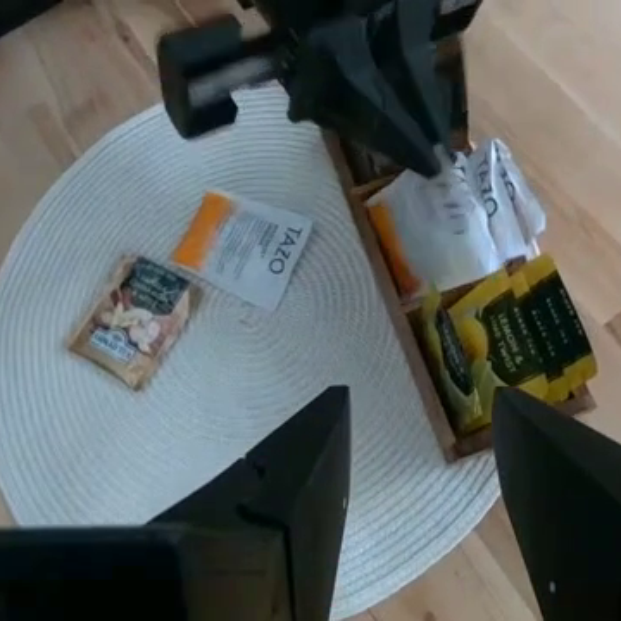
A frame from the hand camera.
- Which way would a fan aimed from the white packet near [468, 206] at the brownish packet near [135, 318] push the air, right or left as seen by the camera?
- left
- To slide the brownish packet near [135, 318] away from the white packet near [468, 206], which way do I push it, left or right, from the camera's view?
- left
